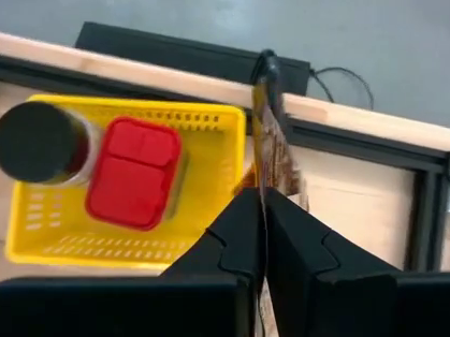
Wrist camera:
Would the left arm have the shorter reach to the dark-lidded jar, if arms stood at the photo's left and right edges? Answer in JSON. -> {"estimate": "yes"}
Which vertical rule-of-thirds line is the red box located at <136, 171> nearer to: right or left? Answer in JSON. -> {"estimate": "left"}
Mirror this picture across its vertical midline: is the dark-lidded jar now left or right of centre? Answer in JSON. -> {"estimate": "right"}
